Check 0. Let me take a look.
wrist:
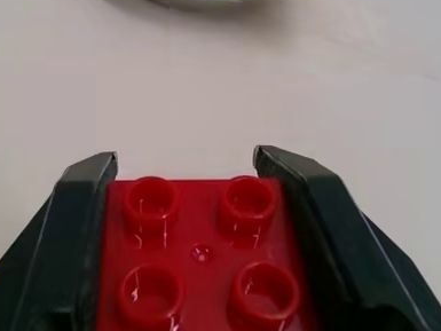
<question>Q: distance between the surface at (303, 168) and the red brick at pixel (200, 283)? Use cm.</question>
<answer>2.7</answer>
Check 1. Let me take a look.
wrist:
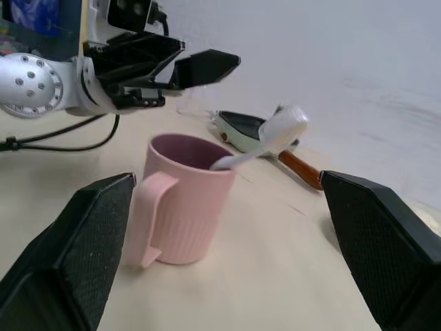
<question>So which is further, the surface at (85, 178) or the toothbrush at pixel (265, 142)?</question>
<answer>surface at (85, 178)</answer>
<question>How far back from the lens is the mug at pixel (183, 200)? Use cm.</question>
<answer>20.4</answer>
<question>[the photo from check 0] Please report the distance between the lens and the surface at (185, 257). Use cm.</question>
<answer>7.1</answer>
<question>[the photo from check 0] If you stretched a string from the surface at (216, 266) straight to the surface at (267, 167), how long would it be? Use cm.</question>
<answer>2.7</answer>
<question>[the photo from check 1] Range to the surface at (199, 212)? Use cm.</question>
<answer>21.1</answer>
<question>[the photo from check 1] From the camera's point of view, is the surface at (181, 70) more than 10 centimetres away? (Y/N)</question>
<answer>Y</answer>
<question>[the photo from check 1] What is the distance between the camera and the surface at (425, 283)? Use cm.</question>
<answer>5.7</answer>
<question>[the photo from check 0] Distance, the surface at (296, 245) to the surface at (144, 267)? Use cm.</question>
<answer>2.4</answer>
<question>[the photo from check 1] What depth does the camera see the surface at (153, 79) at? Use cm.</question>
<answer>24.2</answer>
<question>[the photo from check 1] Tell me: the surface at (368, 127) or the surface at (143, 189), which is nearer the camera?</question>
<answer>surface at (143, 189)</answer>
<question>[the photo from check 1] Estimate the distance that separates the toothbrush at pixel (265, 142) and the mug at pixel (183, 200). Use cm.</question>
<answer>7.6</answer>
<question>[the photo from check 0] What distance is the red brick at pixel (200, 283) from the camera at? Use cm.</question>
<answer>6.9</answer>
